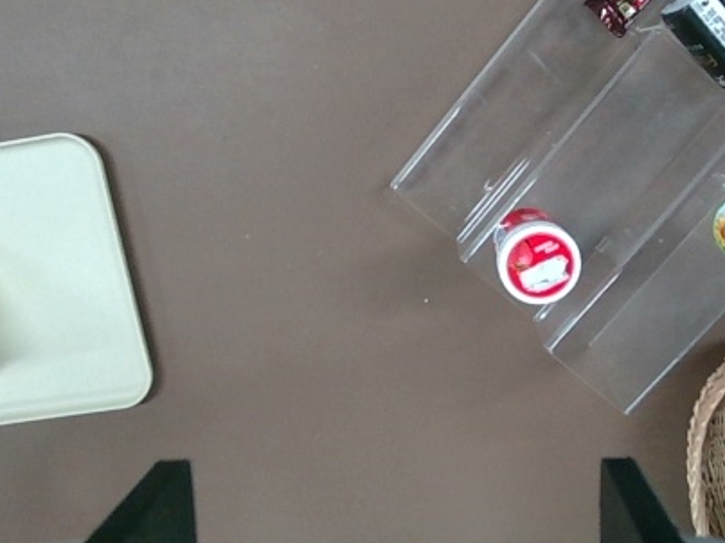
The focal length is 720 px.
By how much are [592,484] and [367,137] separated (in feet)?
1.255

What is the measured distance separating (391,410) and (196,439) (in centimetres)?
18.3

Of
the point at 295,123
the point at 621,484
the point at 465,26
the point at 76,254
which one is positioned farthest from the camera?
the point at 76,254

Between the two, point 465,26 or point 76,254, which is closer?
point 465,26

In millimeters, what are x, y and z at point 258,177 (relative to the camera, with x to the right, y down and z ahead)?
(-90, -82, 629)

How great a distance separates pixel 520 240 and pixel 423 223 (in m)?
0.222

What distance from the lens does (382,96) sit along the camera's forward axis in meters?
0.597

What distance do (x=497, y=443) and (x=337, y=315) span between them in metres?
0.190

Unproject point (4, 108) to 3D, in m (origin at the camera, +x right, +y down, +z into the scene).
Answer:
(-0.302, -0.140, 0.642)

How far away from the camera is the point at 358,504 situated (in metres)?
0.697

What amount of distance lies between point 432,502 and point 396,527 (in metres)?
0.043

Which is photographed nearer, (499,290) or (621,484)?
(621,484)

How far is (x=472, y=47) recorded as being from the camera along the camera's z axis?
57.6 centimetres

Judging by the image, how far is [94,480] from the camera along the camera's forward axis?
72.9cm

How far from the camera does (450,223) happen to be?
615 millimetres

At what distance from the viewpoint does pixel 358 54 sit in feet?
1.935

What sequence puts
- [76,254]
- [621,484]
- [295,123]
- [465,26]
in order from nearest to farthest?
[621,484]
[465,26]
[295,123]
[76,254]

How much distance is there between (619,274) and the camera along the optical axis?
0.589 m

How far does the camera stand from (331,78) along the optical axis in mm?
598

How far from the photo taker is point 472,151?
0.598 meters

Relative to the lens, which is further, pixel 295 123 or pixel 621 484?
pixel 295 123

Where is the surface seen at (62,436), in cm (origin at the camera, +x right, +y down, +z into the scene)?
(-27.6, 15.1, 71.9)

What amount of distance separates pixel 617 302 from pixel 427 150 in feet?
0.698
